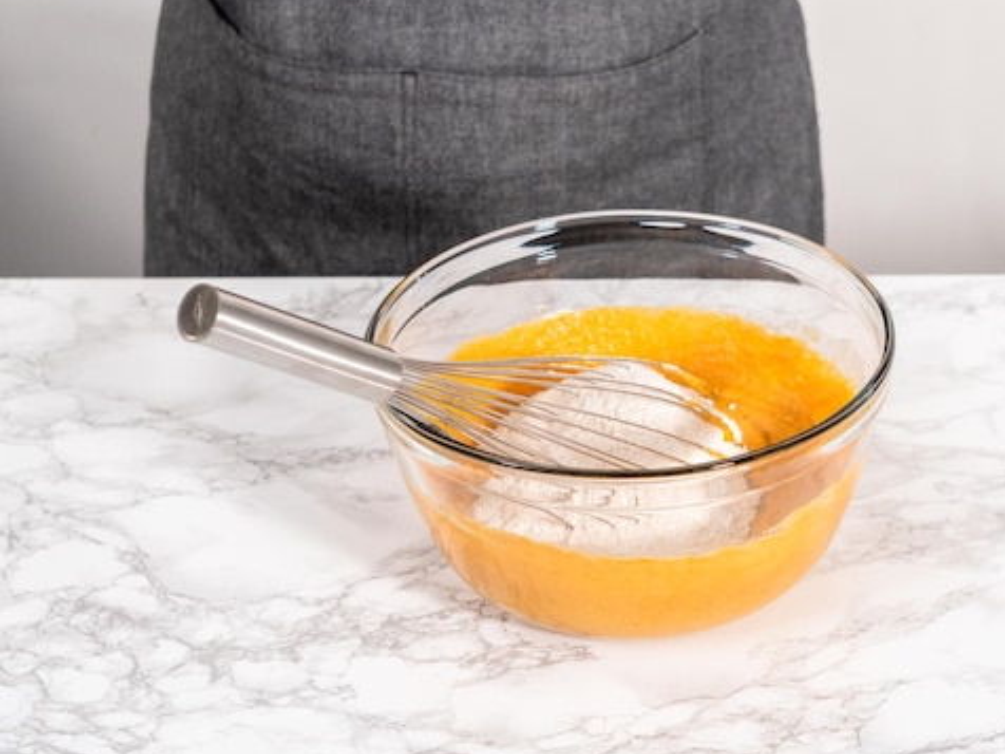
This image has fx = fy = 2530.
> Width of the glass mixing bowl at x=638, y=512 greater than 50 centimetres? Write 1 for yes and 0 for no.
0
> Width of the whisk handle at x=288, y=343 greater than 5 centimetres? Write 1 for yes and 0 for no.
0
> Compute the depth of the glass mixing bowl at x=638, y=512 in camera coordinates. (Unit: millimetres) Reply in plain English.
The camera sees the glass mixing bowl at x=638, y=512 at a depth of 1118 millimetres.
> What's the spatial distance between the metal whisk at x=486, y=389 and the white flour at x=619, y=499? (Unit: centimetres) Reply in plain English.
The real-world distance between the metal whisk at x=486, y=389 and the white flour at x=619, y=499 is approximately 10.9 centimetres.
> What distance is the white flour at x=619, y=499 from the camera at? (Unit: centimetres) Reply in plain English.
The white flour at x=619, y=499 lies at roughly 111.5 centimetres from the camera.
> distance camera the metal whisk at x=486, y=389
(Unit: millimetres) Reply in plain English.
The camera sees the metal whisk at x=486, y=389 at a depth of 1188 millimetres.
